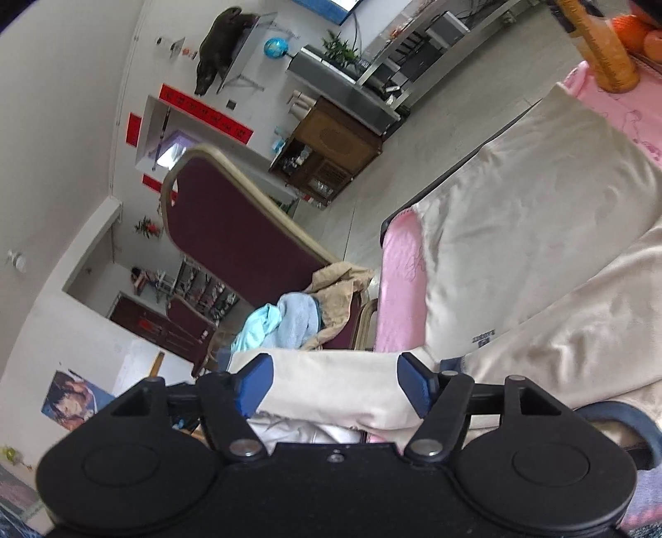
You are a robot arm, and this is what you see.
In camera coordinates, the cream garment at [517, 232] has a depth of 36 cm.
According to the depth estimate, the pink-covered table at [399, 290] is 54 cm from the camera.
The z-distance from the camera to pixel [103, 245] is 401 cm.
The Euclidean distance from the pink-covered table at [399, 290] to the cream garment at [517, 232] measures 24 cm.
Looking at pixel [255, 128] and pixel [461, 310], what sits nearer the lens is pixel [461, 310].
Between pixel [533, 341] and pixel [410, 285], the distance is 26 cm.
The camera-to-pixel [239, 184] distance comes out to 59 cm.
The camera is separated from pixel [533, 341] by 28 cm.
